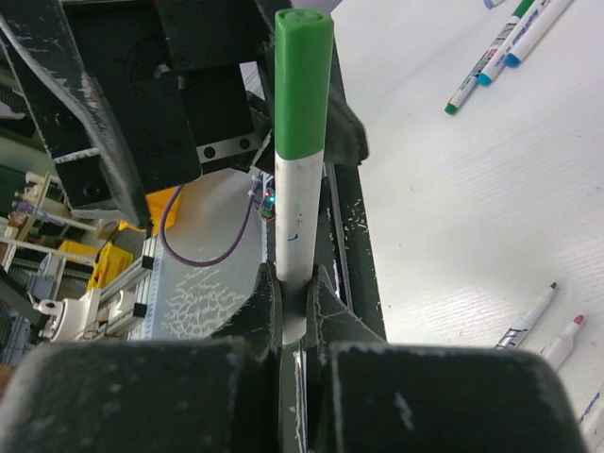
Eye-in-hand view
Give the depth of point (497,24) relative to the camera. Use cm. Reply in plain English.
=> Point (497,24) has a depth from the camera of 35.7 cm.
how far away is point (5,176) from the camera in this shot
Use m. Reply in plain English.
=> In this image, the depth of point (5,176) is roughly 4.204 m.
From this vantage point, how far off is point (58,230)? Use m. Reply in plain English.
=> Along the camera's viewing axis, point (58,230) is 4.326 m out.
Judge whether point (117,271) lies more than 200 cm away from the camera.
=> Yes.
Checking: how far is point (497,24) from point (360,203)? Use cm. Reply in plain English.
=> Straight-line distance, point (497,24) to point (360,203): 22.5 cm.
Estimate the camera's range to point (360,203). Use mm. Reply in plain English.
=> From the viewpoint of this photo, point (360,203) is 436 mm away.
